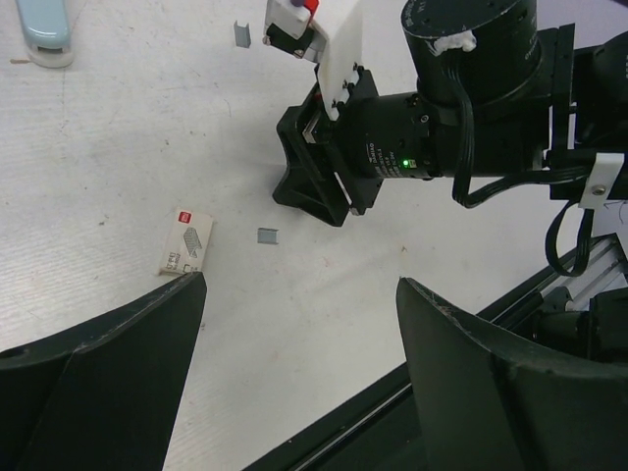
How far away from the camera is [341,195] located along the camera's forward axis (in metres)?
0.298

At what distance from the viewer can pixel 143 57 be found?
0.326 meters

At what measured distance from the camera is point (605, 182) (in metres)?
0.182

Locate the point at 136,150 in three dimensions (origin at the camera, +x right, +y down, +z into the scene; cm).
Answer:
(-14.0, -7.1, 30.7)

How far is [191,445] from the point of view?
0.282m

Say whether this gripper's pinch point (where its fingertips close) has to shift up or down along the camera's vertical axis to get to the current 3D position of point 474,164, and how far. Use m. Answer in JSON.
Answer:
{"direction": "up", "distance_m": 0.061}

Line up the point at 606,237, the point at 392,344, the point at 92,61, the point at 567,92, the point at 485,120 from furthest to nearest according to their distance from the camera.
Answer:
the point at 606,237 → the point at 392,344 → the point at 92,61 → the point at 485,120 → the point at 567,92

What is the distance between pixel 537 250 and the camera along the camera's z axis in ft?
1.819

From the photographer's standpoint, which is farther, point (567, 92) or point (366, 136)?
point (366, 136)

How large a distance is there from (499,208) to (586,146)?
363 millimetres

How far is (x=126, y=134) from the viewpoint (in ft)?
1.000

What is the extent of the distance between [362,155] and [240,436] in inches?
9.15

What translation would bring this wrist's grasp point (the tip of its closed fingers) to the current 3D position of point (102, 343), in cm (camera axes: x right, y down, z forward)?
(-3.9, 0.5, -6.9)

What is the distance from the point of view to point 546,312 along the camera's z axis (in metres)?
0.500

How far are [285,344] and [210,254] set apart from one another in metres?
0.100

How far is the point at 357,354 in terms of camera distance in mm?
369

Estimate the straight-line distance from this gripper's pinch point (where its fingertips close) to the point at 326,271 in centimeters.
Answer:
22.2

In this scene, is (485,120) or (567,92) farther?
(485,120)

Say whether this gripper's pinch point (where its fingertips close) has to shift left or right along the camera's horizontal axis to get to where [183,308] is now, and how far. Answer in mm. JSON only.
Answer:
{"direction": "left", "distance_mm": 37}

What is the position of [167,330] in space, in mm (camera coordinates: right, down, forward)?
(-43, 27, 113)

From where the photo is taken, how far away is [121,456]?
88 mm

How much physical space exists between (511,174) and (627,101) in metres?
0.057

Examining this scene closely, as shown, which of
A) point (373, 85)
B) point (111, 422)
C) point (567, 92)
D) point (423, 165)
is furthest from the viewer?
point (373, 85)

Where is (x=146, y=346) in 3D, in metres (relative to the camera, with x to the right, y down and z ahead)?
(-0.043, 0.028, 0.100)

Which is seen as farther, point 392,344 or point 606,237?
point 606,237

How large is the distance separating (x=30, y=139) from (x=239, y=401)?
0.815ft

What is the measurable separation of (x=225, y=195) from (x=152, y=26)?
0.534 ft
